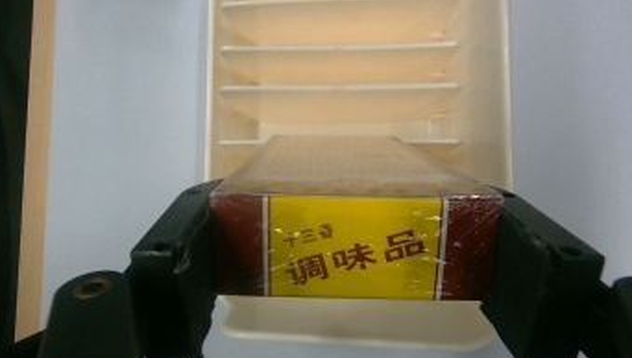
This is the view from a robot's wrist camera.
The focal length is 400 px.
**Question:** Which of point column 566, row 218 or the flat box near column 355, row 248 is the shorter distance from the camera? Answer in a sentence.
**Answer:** Measured from the camera, the closer of point column 566, row 218 and the flat box near column 355, row 248 is the flat box near column 355, row 248.

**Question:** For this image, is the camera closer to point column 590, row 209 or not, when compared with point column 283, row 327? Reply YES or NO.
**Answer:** NO

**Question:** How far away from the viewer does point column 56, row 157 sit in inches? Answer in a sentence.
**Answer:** The distance from the camera to point column 56, row 157 is 10.8 inches.

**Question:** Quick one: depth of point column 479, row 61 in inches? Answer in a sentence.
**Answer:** From the lens, point column 479, row 61 is about 7.4 inches away.

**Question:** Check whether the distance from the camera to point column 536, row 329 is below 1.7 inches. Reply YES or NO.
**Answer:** NO

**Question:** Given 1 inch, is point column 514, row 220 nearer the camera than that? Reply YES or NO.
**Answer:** NO

